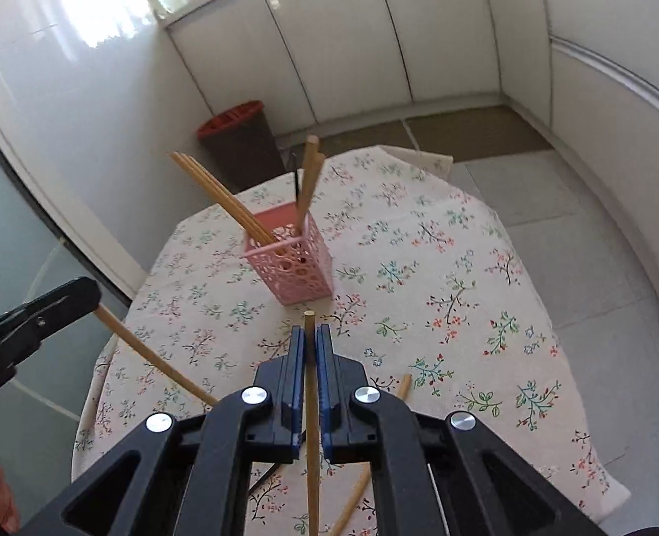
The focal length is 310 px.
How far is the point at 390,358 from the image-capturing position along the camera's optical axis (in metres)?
0.299

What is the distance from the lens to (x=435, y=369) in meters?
0.276

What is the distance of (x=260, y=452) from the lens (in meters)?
0.065

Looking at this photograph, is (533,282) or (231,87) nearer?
(533,282)

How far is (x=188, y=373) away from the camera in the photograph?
0.355 m

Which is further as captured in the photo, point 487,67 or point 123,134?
point 487,67

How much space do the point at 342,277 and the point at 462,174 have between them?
0.671 meters

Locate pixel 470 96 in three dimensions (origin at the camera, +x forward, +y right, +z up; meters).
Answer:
(1.030, 0.601, 0.706)

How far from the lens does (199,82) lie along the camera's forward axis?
0.996 metres

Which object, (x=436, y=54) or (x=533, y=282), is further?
(x=436, y=54)

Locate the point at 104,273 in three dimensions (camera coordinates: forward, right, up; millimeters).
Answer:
(452, -412, -13)

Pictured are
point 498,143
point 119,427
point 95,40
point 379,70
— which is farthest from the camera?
point 379,70

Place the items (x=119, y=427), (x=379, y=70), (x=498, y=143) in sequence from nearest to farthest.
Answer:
(x=119, y=427) < (x=498, y=143) < (x=379, y=70)

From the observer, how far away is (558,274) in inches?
21.51

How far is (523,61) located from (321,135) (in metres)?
0.890

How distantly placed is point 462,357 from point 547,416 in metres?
0.111

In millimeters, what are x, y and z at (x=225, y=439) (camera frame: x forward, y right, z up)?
(62, -24, -41)

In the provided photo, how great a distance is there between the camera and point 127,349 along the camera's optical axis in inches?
16.30

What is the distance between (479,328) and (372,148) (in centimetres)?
38.8

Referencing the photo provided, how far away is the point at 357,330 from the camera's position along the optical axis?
332 millimetres

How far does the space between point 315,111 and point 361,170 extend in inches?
30.63

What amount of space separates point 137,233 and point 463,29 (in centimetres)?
130.2

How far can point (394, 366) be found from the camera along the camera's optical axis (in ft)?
0.959
